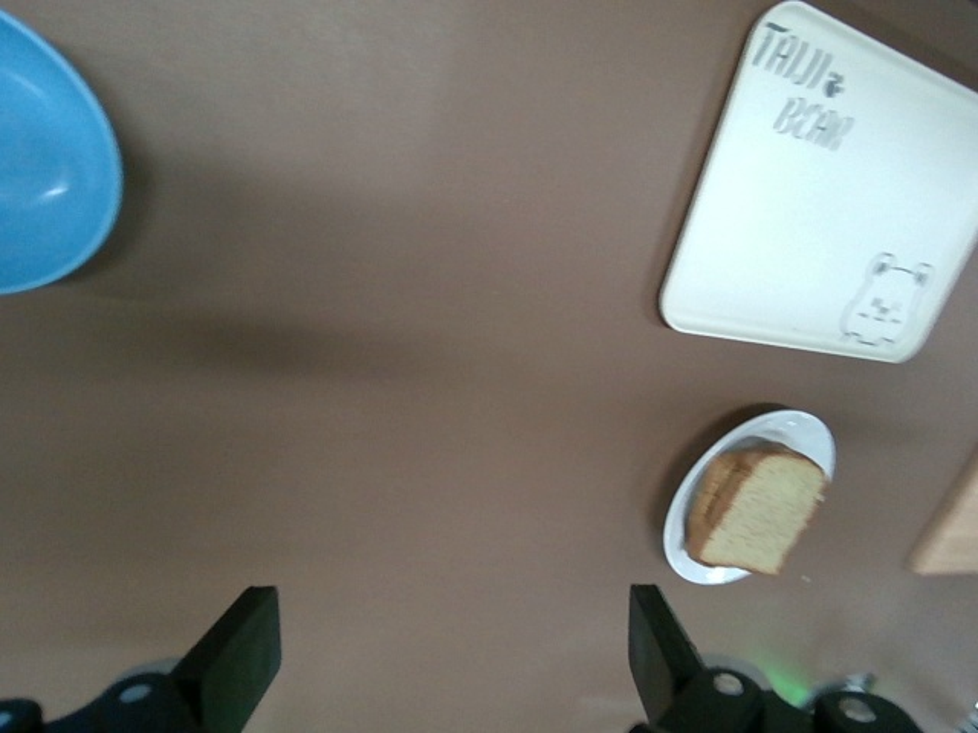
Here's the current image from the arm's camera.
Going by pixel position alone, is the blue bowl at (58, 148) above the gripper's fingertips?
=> Yes.
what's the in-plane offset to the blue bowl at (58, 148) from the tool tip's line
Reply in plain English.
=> I'd say 217 mm left and 166 mm up.
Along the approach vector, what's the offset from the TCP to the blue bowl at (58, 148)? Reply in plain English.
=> Approximately 156 mm.
